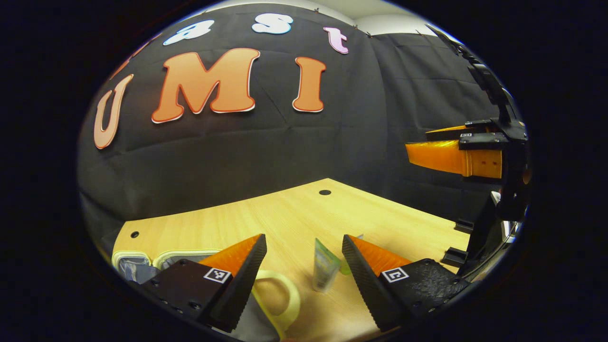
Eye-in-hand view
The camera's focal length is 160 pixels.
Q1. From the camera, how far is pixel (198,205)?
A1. 7.8 inches

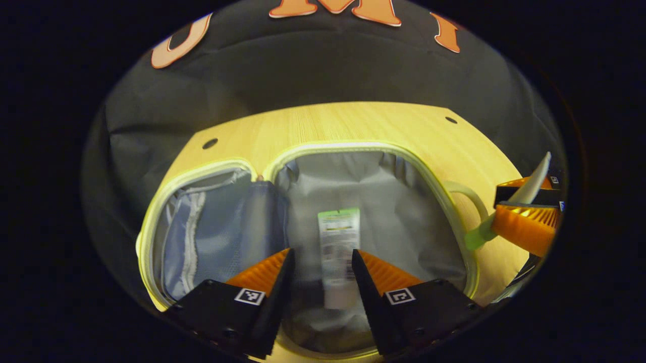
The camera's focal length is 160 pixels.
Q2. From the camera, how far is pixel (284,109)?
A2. 7.1 inches

